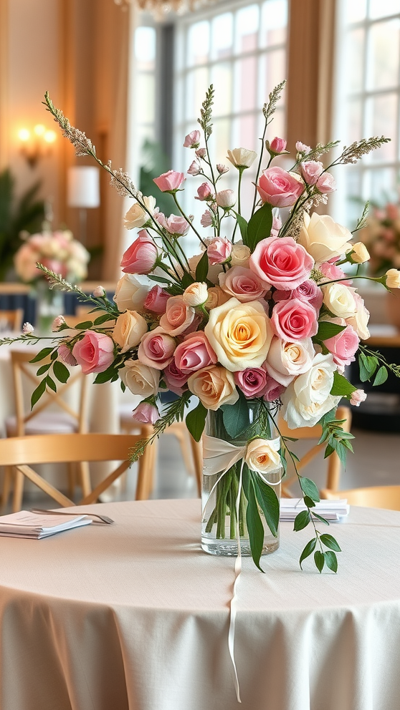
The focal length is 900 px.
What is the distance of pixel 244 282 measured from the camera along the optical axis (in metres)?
1.58

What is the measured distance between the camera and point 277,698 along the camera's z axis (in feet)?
4.66

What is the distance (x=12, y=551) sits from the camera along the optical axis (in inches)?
70.1

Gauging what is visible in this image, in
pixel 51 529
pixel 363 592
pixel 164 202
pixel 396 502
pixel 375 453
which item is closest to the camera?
pixel 363 592

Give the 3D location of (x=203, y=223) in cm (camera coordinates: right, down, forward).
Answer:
(1, -25, 169)

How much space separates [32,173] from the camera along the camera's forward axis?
11387 millimetres

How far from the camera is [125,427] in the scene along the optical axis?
507 cm

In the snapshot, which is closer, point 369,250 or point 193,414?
point 193,414

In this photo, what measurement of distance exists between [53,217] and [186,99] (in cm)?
226

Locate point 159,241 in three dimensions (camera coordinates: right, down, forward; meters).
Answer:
(-0.09, -0.25, 1.94)

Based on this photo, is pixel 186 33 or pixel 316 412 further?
pixel 186 33

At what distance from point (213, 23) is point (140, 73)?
3.81 feet

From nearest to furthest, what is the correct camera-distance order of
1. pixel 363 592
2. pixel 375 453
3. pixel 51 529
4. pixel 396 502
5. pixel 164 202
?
pixel 363 592
pixel 51 529
pixel 396 502
pixel 375 453
pixel 164 202

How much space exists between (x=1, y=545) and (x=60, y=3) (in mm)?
10624

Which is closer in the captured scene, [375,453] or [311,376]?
[311,376]

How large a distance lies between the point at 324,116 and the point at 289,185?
21.9 feet

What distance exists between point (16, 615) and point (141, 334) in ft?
1.75

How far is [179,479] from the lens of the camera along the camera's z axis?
214 inches

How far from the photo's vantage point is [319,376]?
158cm

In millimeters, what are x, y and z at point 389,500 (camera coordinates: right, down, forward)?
(499, 384, 2356)

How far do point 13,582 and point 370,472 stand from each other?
4318 millimetres

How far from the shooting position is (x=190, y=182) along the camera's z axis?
10.6 meters

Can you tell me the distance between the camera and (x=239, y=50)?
10060 millimetres
